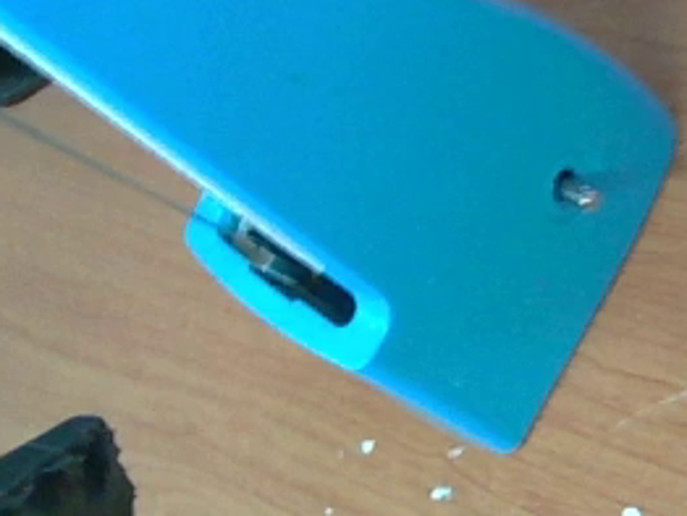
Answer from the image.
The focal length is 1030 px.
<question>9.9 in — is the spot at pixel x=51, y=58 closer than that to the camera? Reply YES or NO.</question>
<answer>YES</answer>
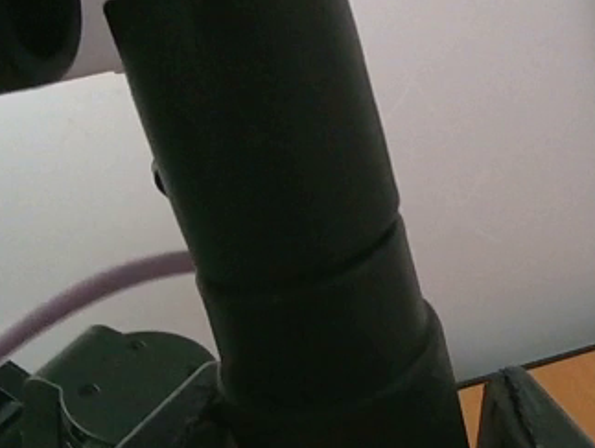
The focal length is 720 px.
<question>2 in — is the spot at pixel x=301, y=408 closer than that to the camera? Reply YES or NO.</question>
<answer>NO</answer>
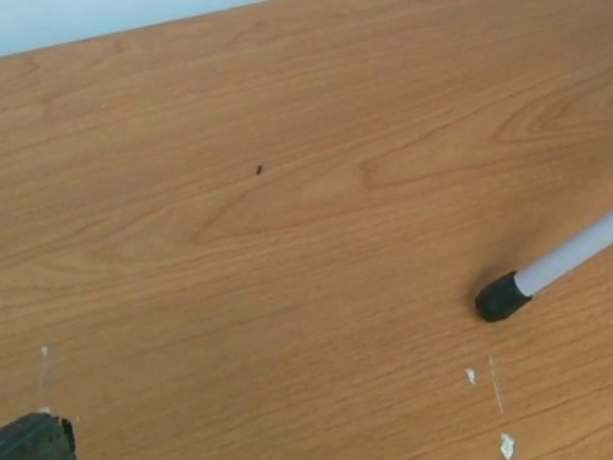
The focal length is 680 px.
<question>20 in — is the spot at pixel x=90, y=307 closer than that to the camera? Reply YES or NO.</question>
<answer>YES</answer>
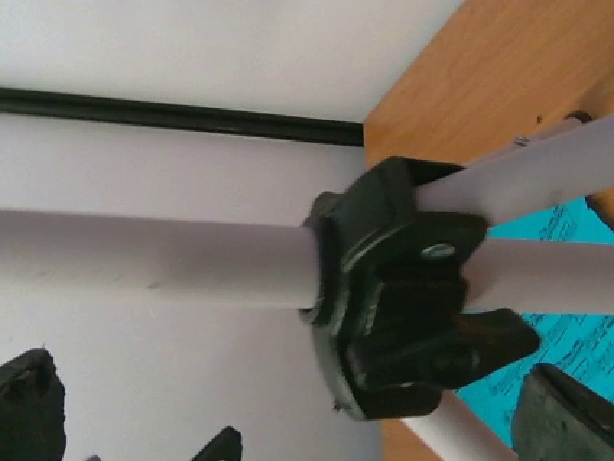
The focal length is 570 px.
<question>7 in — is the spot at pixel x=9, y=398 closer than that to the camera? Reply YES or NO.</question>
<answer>YES</answer>
